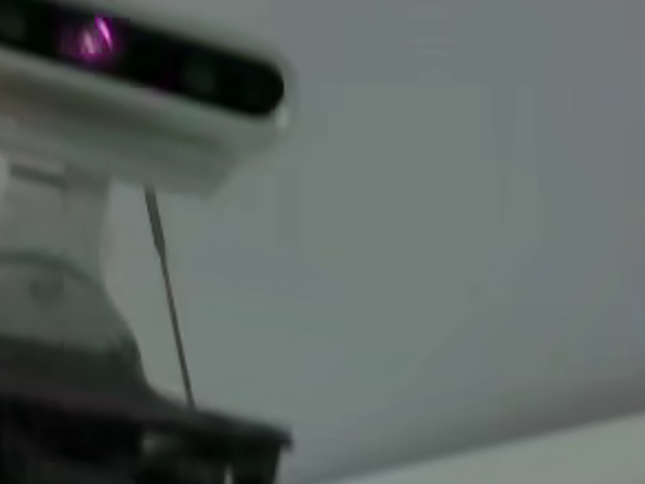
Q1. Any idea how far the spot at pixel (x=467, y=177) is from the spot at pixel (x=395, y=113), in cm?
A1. 6.0

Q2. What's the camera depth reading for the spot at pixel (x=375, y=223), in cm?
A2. 78.3

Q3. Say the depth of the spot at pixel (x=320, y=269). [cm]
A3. 78.2

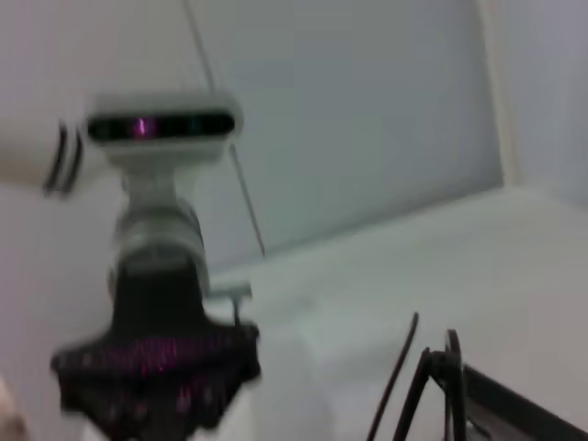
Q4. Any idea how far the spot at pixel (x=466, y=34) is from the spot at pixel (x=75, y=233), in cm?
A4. 57.3

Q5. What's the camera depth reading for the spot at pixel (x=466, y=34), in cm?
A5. 75.3

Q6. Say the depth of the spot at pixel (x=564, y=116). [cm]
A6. 66.2

